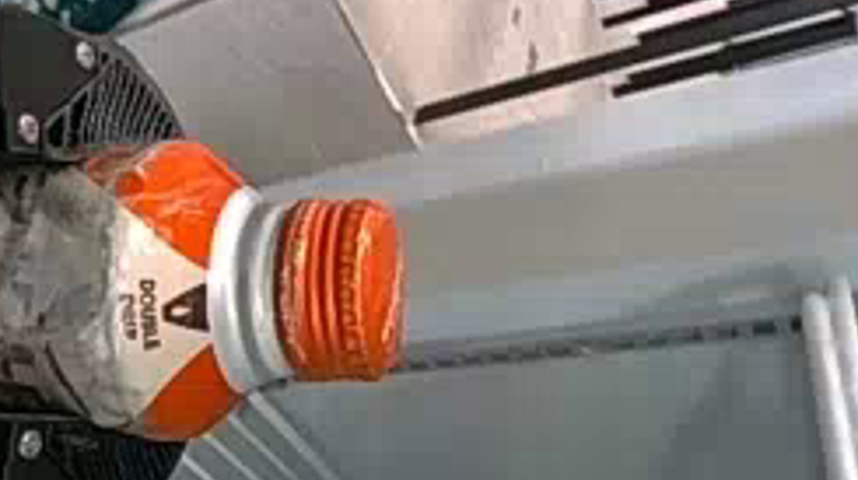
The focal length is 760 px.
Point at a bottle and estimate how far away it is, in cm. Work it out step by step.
Location: (103, 289)
Endpoints: (94, 159), (94, 418)
Size in pixels = 418 − 159 = 259 px
Actual size ≈ 5.1 cm
Depth = focal length × actual size ÷ size in pixels = 760 × 5.1 ÷ 259 = 15.0 cm
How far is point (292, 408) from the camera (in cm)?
42.4
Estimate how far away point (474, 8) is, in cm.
156.7
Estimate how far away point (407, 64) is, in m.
1.22
